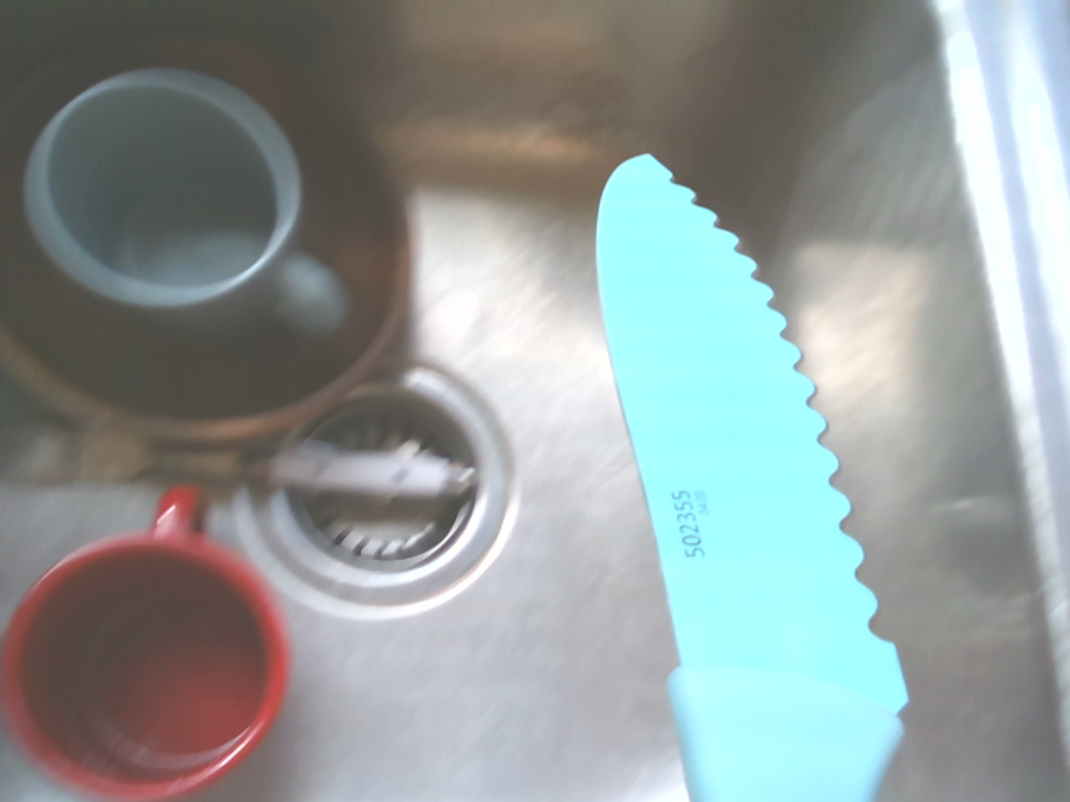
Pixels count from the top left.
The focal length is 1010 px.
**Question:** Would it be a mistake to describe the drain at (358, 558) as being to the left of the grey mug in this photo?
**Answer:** Yes.

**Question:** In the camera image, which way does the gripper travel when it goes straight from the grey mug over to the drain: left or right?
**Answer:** Right.

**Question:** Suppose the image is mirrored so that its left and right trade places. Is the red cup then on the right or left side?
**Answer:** Right.

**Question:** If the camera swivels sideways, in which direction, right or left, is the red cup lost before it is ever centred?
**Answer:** Right.

